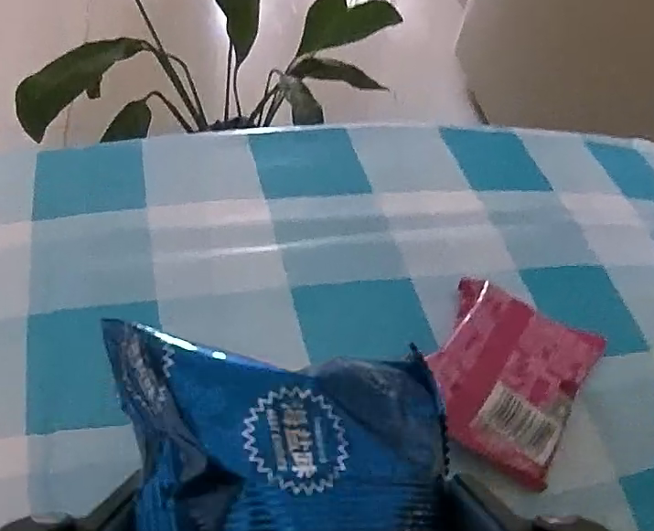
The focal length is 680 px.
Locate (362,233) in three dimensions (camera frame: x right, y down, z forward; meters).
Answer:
(0.017, -0.015, 0.319)

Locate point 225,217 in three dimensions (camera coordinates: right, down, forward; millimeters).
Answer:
(-47, -23, 313)

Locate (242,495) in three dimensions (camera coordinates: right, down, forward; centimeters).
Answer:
(-1.3, 3.7, 10.3)

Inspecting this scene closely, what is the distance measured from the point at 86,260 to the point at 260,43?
930 millimetres

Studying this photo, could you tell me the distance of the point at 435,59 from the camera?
1.180 metres

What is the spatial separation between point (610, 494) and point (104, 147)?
290 millimetres

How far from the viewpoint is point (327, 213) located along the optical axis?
0.325 metres

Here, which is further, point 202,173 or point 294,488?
point 202,173

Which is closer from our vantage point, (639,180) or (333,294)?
(333,294)

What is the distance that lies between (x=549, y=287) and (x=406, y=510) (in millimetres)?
229

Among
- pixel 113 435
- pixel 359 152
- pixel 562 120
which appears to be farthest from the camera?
pixel 562 120

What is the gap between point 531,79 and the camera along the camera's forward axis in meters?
0.839

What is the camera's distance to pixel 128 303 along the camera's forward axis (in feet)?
0.892

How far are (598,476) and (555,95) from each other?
2.068 feet

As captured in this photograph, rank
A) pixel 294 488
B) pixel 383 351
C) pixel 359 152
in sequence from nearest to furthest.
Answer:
pixel 294 488 → pixel 383 351 → pixel 359 152

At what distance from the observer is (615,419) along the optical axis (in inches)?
10.63

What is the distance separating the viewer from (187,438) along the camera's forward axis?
0.110 metres

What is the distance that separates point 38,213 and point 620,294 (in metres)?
0.289

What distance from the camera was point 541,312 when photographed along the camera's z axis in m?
0.305

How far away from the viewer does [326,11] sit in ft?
2.135

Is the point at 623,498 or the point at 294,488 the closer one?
the point at 294,488

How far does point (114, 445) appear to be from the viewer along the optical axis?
22.9 centimetres

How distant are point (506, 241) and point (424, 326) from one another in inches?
3.04
